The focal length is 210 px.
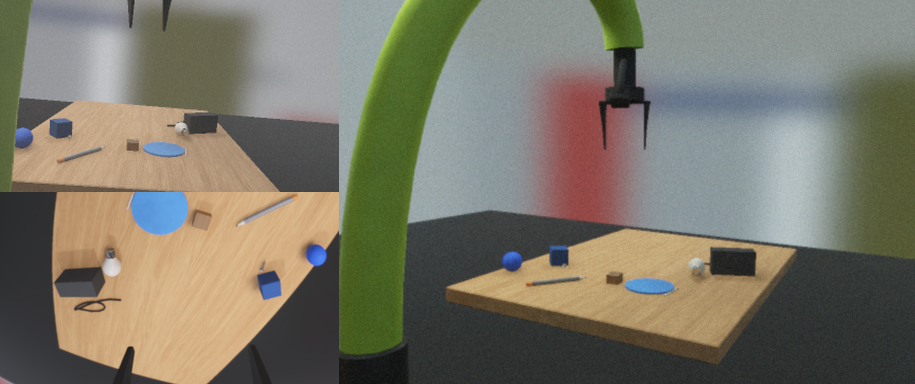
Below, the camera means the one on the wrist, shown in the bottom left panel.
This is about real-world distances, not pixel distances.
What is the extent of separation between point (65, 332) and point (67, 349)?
0.303ft

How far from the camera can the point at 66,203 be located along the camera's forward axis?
1.150ft

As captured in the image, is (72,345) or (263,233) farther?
(72,345)

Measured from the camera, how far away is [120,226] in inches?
14.69

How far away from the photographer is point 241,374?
6.567 feet

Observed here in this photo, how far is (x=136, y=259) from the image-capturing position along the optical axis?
0.41 meters

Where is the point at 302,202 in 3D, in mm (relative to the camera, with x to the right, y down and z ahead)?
(235, -160, 299)

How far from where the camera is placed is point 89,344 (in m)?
0.61

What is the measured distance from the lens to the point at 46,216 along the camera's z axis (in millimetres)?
1154

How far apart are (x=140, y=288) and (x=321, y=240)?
1.314 feet

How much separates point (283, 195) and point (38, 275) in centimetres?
170.2

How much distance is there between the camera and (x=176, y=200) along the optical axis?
0.33 metres

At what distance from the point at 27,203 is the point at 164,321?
129.0 cm

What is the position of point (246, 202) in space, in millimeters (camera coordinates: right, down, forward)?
(129, -149, 320)

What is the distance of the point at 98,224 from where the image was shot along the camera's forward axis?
37.3 cm

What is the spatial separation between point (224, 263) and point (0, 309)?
2.47 metres

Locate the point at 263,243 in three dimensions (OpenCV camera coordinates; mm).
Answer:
(177, -86, 361)

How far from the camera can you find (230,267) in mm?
401

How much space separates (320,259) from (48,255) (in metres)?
1.55
